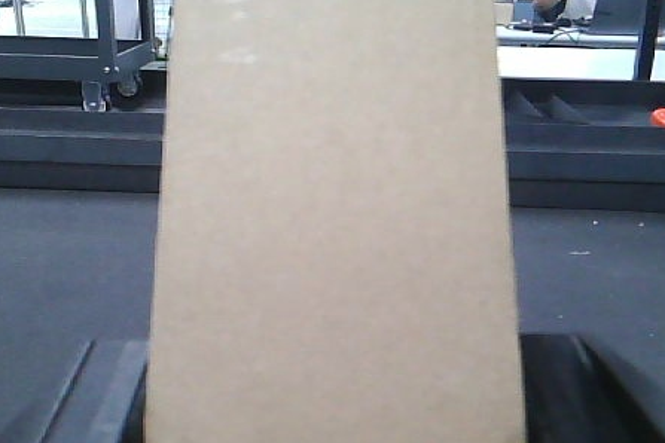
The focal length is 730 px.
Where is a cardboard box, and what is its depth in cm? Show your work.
Position in the image: (333, 225)
Edge pixels: (159, 208), (508, 208)
Apparent size = 508 - 159 = 349 px
True size ~ 4.5 cm
Depth = focal length * true size / apparent size = 730 * 4.5 / 349 = 9.4 cm
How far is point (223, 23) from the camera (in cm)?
9.8
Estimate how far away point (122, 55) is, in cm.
174.6
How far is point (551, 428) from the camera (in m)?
0.085
